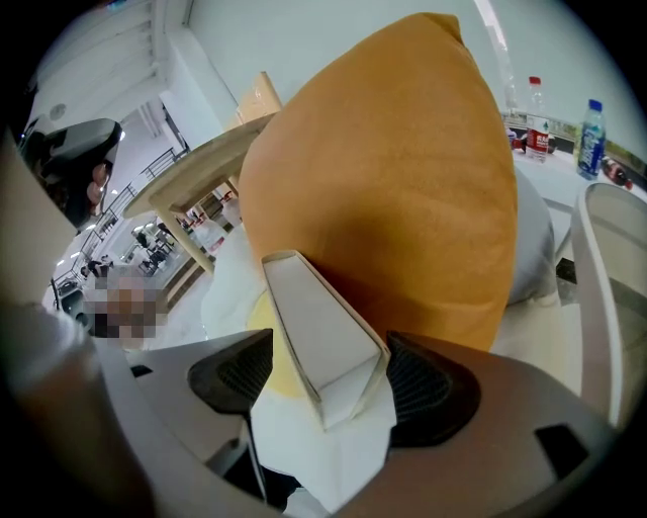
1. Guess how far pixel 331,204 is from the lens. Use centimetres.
12.6 centimetres
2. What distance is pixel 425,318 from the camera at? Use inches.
4.0 inches
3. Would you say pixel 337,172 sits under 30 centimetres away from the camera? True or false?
true
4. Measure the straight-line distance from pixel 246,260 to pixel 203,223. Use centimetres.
108.3 centimetres
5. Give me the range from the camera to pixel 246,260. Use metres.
0.479 metres
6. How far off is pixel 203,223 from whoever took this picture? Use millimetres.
1122 millimetres
